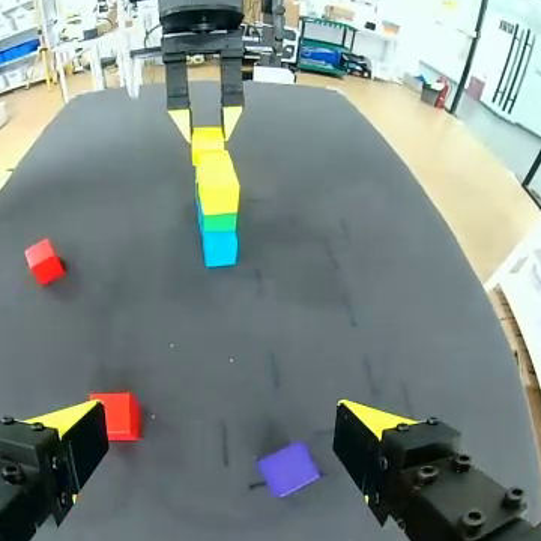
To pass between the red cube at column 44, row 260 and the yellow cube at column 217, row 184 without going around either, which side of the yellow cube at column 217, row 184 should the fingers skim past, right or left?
Left
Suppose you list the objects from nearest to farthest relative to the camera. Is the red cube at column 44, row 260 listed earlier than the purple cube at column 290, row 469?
No
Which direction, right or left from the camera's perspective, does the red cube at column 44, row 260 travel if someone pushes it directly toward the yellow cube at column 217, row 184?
Right
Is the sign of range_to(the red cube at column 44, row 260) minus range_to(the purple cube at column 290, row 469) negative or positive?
Positive
